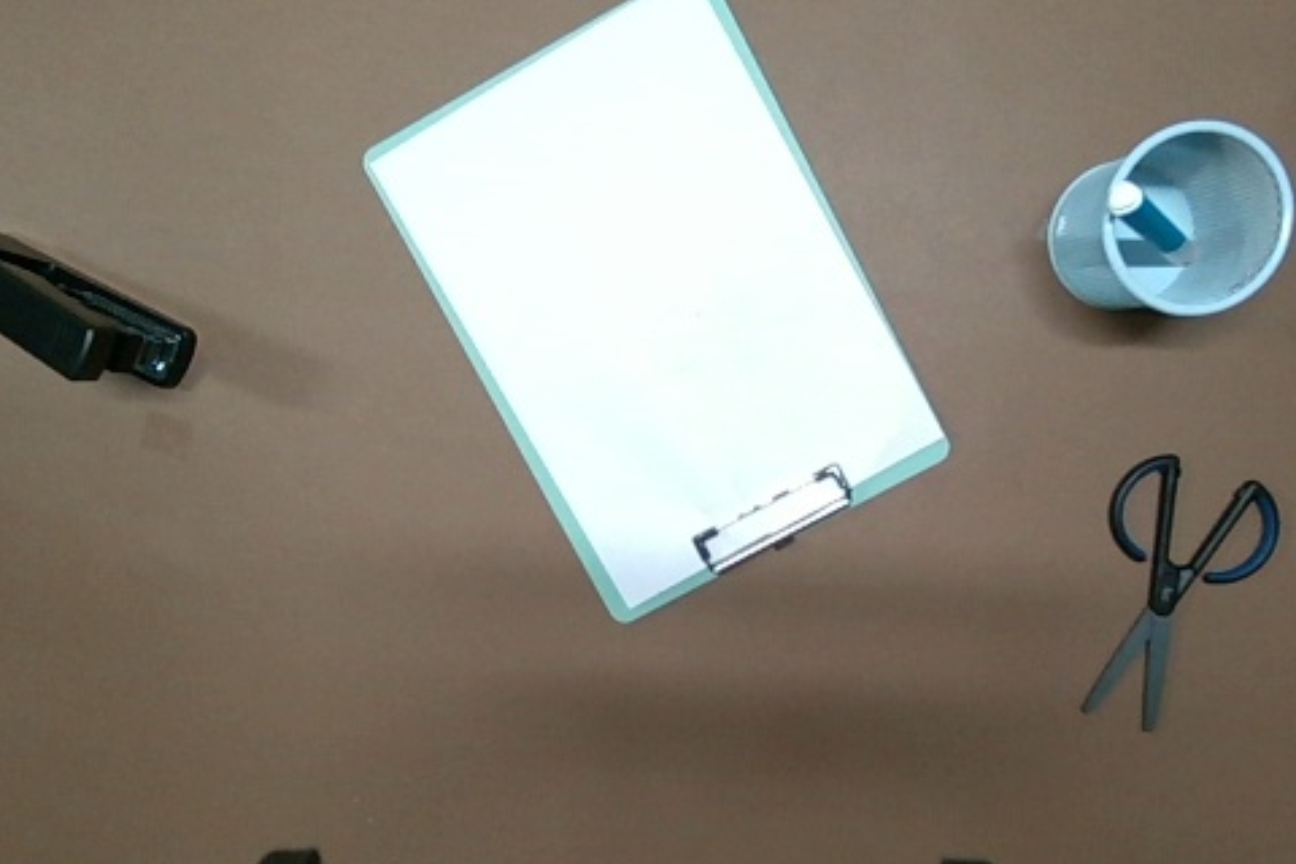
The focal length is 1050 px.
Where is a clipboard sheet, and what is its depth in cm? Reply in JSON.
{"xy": [614, 217], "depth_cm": 59.4}
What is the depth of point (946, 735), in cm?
62.8
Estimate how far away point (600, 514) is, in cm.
61.6
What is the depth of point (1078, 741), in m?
0.625
